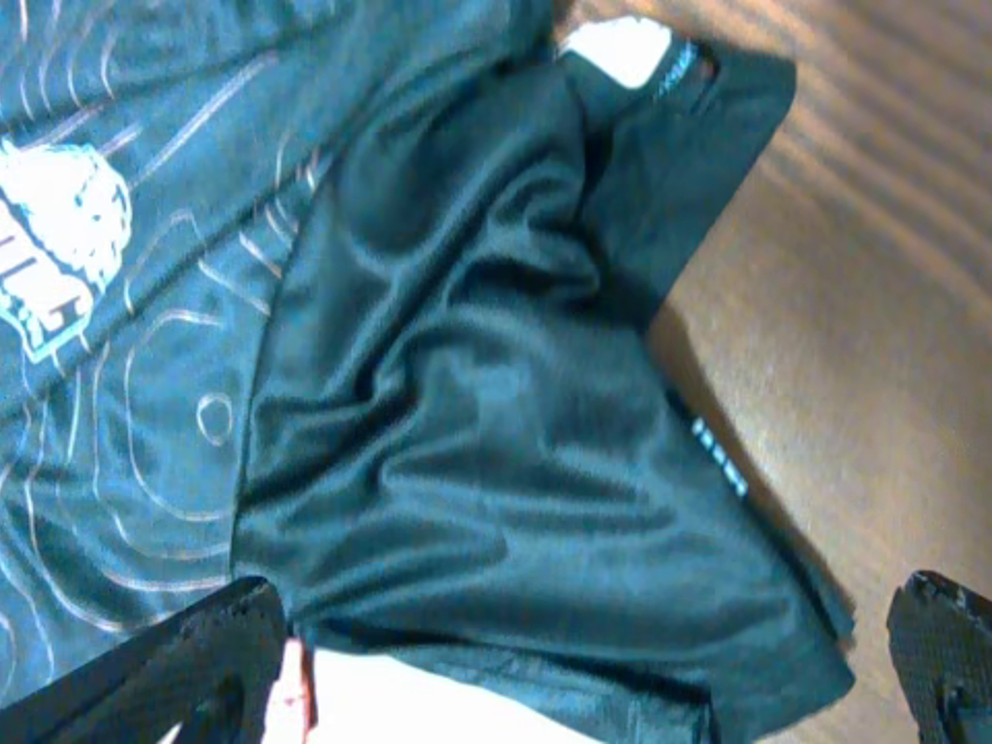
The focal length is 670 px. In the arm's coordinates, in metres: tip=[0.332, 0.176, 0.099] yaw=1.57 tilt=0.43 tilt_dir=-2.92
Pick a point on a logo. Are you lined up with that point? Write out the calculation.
Logo: pixel (29, 209)
Spot straight below the gripper: (619, 480)
Offset right in the picture ≈ -0.177 m
Offset up in the picture ≈ 0.079 m
Picture right, in the arm's axes = (cos(yaw), sin(yaw)) = (cos(1.57), sin(1.57)) = (0.001, 1.000)
Picture up, in the arm's axes = (-sin(yaw), cos(yaw)) = (-1.000, 0.001)
Move = offset right × picture right + offset up × picture up = -0.177 × (0.001, 1.000) + 0.079 × (-1.000, 0.001) = (-0.079, -0.177) m
New position = tip + move = (0.332, 0.176) + (-0.079, -0.177) = (0.253, -0.001) m
Distance to move = √((-0.079)² + (-0.177)²) = 0.194 m
Lined up (within 0.02 m)? 0.194 ≥ 0.02, so no
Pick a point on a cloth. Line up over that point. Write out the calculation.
Cloth: pixel (319, 220)
Spot straight below the gripper: (619, 480)
Offset right in the picture ≈ -0.082 m
Offset up in the picture ≈ 0.073 m
Picture right, in the arm's axes = (cos(yaw), sin(yaw)) = (cos(1.57), sin(1.57)) = (0.001, 1.000)
Picture up, in the arm's axes = (-sin(yaw), cos(yaw)) = (-1.000, 0.001)
Move = offset right × picture right + offset up × picture up = -0.082 × (0.001, 1.000) + 0.073 × (-1.000, 0.001) = (-0.073, -0.082) m
New position = tip + move = (0.332, 0.176) + (-0.073, -0.082) = (0.259, 0.094) m
Distance to move = √((-0.073)² + (-0.082)²) = 0.110 m
Lined up to begin with (within 0.02 m)? 0.110 ≥ 0.02, so no
